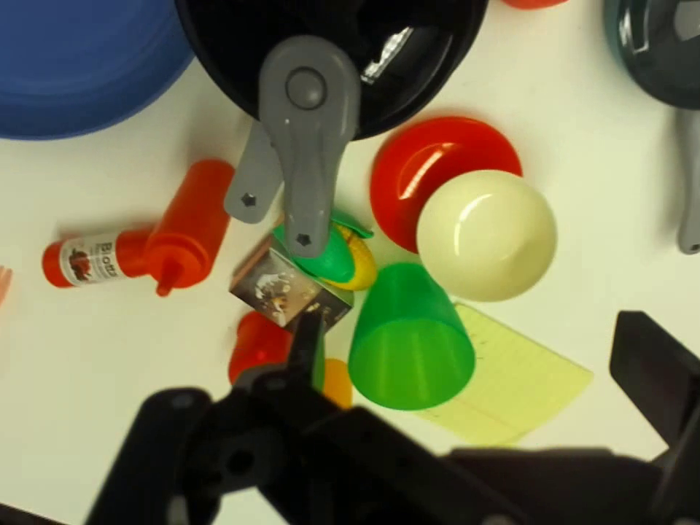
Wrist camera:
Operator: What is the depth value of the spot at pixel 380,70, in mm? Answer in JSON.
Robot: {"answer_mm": 225}
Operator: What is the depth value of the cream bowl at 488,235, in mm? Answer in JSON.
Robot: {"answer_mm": 333}
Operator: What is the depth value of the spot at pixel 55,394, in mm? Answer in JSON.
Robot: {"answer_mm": 457}
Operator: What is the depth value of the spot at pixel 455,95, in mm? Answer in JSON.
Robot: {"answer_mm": 316}
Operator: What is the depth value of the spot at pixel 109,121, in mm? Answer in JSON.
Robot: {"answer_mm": 293}
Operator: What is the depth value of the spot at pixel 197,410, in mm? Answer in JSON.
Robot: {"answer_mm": 106}
